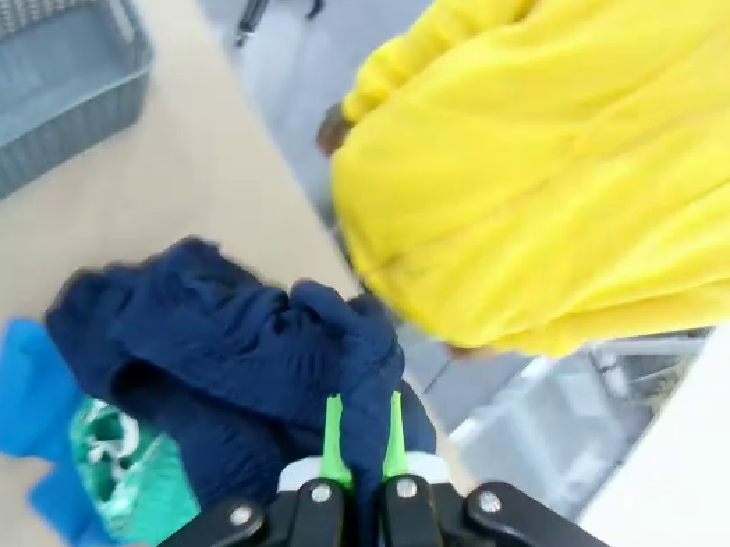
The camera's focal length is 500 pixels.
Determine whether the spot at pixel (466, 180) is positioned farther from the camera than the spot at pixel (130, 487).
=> yes
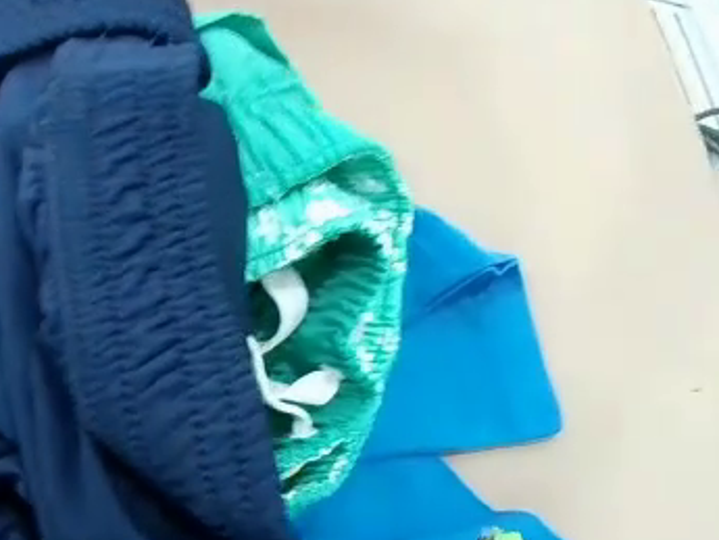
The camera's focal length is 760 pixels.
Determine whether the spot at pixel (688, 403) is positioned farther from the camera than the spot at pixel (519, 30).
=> no
